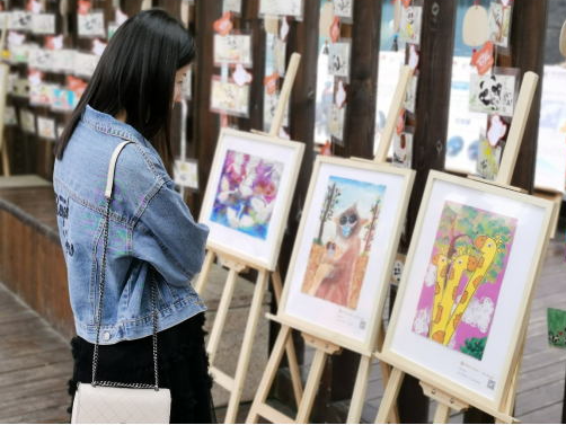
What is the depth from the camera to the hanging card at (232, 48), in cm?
361.3
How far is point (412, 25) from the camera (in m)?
2.725
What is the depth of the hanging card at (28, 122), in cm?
606.6
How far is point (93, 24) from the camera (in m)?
4.957
